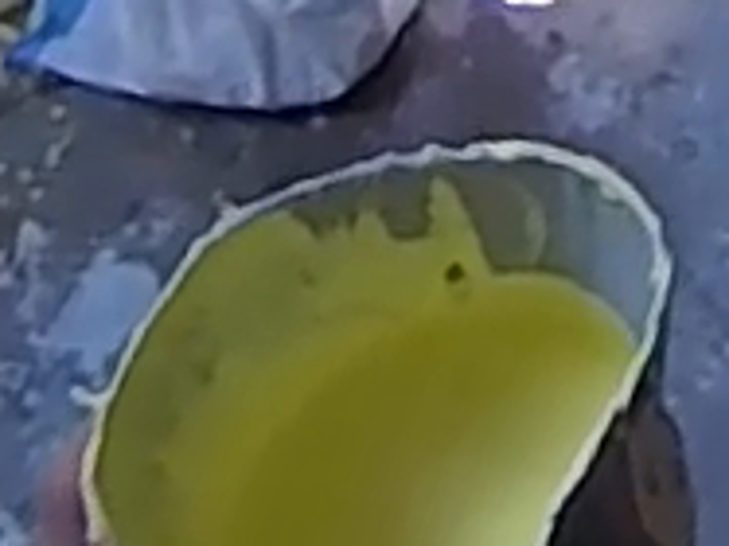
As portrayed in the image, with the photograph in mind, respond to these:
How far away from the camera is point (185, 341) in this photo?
0.41 metres

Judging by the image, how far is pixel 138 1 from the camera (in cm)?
230.4

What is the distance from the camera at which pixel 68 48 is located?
7.728ft

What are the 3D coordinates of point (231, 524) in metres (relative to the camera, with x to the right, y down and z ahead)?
(-0.026, 0.049, 0.448)

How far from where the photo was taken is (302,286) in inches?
16.93

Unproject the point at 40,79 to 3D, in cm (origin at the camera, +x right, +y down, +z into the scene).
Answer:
(-33.3, -20.0, 236.9)

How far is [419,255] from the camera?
437 mm

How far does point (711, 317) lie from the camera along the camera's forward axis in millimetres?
2391

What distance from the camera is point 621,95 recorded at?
2.50m

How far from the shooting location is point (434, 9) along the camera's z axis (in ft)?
8.31

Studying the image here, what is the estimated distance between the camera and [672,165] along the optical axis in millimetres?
2461
